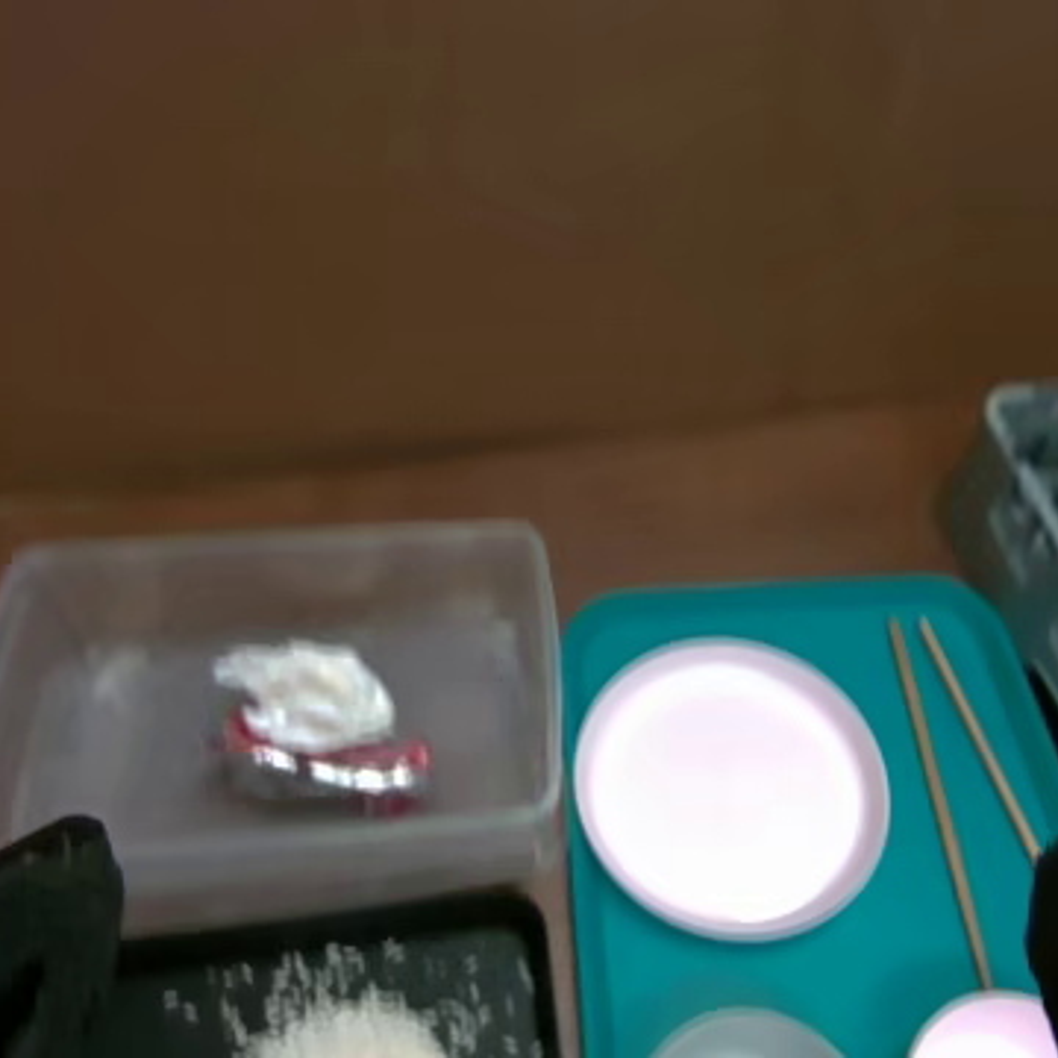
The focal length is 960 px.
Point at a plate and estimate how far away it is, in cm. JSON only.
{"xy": [730, 762], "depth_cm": 59.2}
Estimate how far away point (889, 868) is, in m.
0.558
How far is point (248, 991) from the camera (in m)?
0.510
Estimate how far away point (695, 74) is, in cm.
55.0
